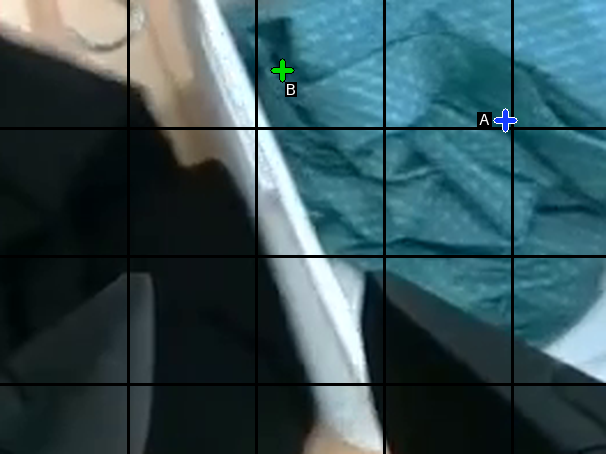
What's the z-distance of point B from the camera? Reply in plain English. Approximately 15.5 inches.
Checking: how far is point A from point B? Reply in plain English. Around 4.8 inches.
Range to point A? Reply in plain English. Roughly 16.2 inches from the viewpoint.
